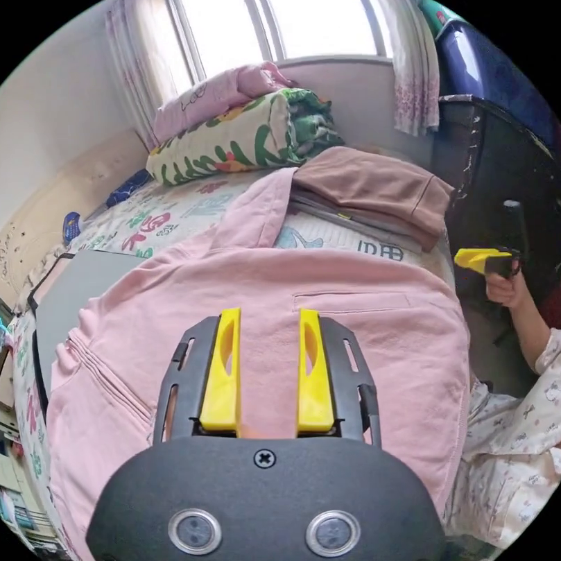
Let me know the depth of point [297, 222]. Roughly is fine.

0.46 m.

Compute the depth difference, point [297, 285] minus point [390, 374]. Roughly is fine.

0.11 m.

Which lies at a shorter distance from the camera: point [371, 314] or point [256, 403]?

Point [256, 403].

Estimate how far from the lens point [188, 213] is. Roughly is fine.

0.63 m.

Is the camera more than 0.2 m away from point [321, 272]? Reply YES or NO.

YES.

